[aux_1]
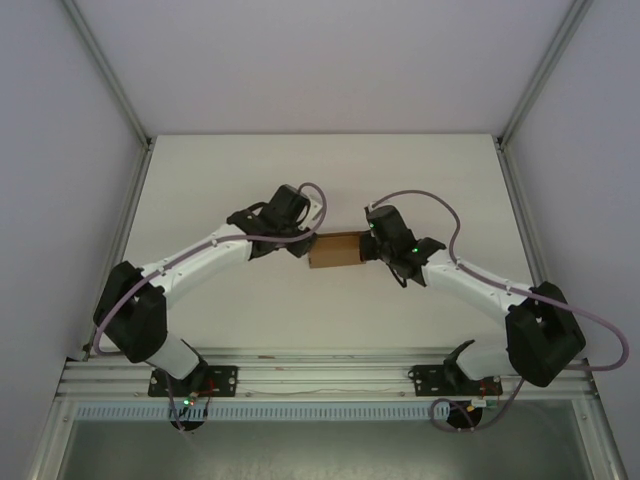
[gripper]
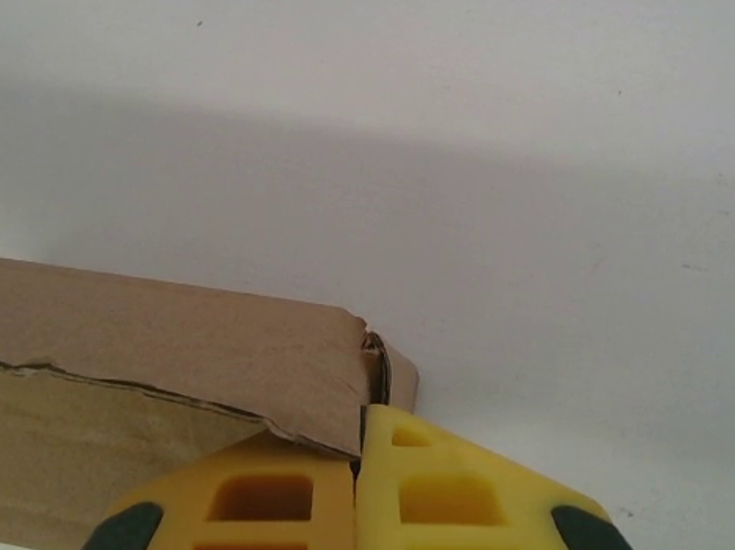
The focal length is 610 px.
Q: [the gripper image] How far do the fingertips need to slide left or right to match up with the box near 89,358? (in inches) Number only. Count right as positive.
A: -1.7
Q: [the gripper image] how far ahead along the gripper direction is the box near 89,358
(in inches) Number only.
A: 0.3
